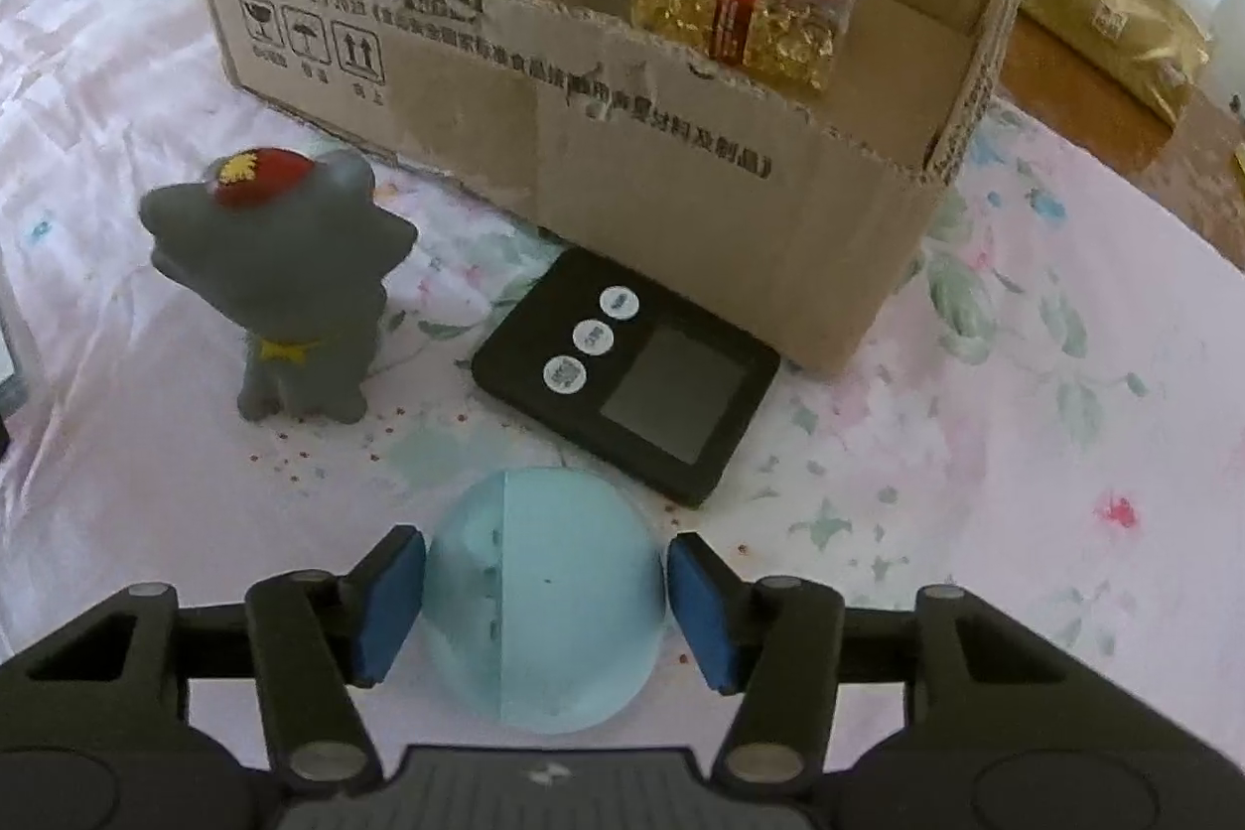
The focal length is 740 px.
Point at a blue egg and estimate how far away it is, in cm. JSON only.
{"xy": [543, 566], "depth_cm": 13.0}
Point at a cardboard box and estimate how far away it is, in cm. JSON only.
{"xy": [780, 212], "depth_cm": 15.9}
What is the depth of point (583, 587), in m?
0.129
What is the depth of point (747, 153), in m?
0.153
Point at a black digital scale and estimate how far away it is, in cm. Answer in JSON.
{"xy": [642, 378], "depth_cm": 18.8}
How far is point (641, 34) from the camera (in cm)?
14.8
